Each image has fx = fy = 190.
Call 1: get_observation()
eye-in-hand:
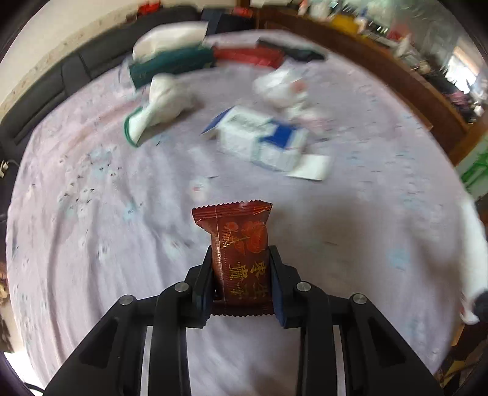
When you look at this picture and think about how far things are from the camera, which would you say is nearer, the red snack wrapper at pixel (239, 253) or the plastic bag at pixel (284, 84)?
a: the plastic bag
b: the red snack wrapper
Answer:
b
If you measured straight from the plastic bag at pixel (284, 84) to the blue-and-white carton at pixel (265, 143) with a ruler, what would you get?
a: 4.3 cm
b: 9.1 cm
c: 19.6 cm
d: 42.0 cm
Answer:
b
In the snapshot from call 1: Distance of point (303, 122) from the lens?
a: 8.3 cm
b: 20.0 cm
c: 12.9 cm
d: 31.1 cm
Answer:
b
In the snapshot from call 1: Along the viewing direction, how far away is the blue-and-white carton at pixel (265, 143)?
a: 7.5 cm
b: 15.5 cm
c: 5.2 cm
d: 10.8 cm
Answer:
b
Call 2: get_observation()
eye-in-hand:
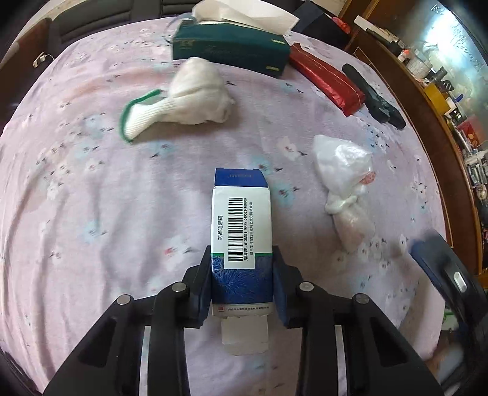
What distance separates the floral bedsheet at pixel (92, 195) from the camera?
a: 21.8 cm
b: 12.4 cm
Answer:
b
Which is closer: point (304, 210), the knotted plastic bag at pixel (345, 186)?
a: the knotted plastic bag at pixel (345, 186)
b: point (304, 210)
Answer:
a
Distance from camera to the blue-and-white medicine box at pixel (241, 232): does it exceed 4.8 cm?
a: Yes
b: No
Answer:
a
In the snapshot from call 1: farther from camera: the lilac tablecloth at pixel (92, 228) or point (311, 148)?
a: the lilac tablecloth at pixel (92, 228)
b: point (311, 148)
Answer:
b
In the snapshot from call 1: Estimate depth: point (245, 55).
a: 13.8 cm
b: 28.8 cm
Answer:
b
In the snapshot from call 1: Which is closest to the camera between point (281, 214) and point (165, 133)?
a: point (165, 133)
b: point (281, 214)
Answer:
b
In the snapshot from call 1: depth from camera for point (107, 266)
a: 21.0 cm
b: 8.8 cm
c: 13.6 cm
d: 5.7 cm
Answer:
c
